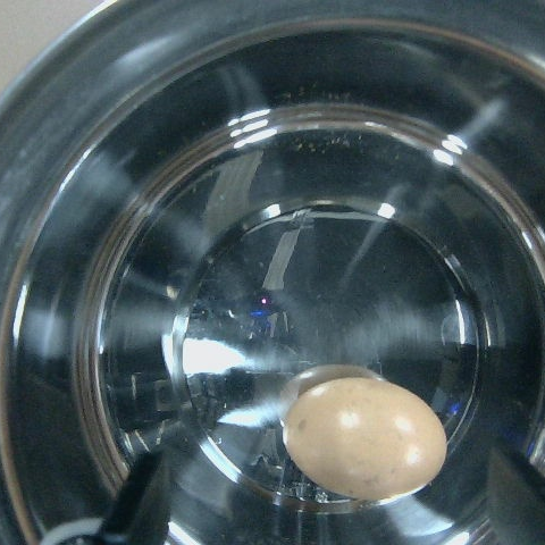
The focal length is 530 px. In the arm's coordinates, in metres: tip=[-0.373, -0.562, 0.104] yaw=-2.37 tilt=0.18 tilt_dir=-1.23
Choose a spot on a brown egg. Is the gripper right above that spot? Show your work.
Brown egg: at (365, 437)
Spot straight below the gripper: (311, 438)
Offset right in the image ≈ 0.018 m
Offset up in the image ≈ 0.002 m
Image right, in the arm's axes = (cos(yaw), sin(yaw)) = (cos(-2.37), sin(-2.37)) = (-0.717, -0.697)
Image up, in the arm's axes = (-sin(yaw), cos(yaw)) = (0.697, -0.717)
Move = offset right × image right + offset up × image up = 0.018 × (-0.717, -0.697) + 0.002 × (0.697, -0.717) = (-0.012, -0.014) m
New position = tip + move = (-0.373, -0.562) + (-0.012, -0.014) = (-0.385, -0.576) m
Length of the move = √((-0.012)² + (-0.014)²) = 0.018 m
Lined up (within 0.02 m)? 0.018 < 0.02, so yes
